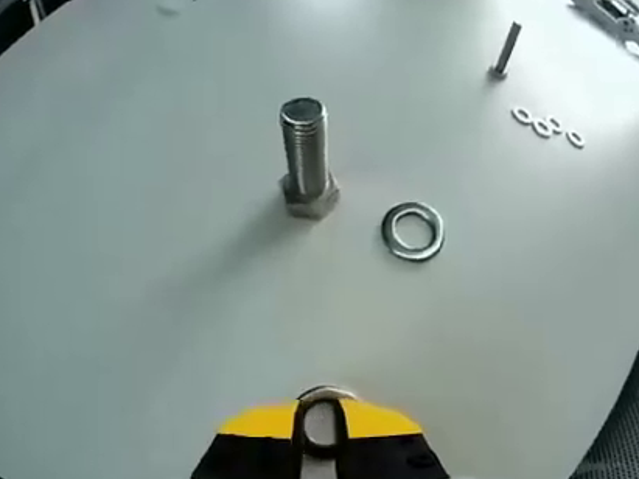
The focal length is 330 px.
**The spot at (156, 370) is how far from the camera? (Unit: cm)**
14 centimeters

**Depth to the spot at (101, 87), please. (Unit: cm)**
26 centimeters

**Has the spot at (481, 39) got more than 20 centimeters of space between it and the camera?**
Yes

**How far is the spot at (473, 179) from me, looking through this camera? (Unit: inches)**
7 inches

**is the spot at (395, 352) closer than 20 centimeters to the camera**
Yes

